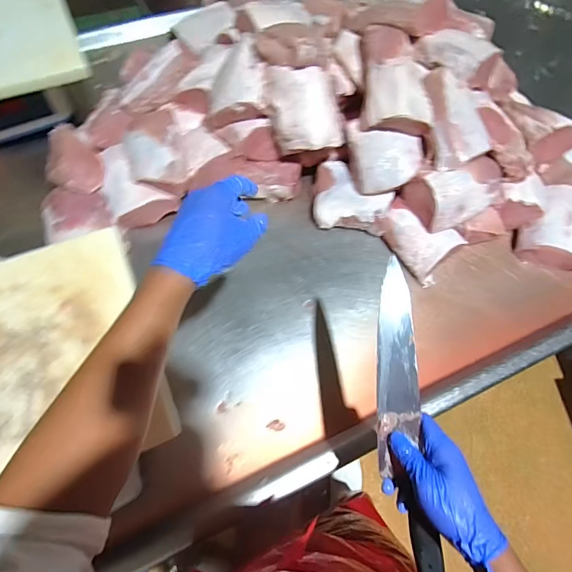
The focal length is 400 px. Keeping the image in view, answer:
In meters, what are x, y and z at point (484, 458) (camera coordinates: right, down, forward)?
(0.701, 0.607, 1.402)

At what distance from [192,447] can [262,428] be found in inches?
4.27

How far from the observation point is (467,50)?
726mm

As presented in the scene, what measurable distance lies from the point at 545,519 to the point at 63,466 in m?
1.591

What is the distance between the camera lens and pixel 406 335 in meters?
0.450

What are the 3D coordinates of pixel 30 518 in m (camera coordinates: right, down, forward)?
(-0.166, 0.151, 0.258)

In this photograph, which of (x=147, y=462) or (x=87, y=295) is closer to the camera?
(x=87, y=295)

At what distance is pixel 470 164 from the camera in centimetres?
72.6

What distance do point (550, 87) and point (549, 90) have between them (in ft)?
0.046

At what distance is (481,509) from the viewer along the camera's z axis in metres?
0.379

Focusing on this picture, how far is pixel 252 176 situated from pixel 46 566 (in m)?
0.644

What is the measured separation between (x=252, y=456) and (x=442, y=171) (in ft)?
1.903

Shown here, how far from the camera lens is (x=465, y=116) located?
28.09 inches

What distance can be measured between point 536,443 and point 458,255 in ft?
3.494

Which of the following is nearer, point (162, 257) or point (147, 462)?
point (162, 257)

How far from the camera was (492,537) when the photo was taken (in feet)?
1.197

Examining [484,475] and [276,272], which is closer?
[276,272]

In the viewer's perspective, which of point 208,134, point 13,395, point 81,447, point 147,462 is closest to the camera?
point 81,447

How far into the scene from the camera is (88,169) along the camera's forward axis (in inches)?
28.76

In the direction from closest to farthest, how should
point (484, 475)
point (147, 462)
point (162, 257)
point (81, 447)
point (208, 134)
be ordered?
point (81, 447)
point (162, 257)
point (147, 462)
point (208, 134)
point (484, 475)

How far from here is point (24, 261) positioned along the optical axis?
21.33 inches

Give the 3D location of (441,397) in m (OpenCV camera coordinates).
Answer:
(0.245, 0.176, 0.625)

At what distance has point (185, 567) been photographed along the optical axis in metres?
1.252
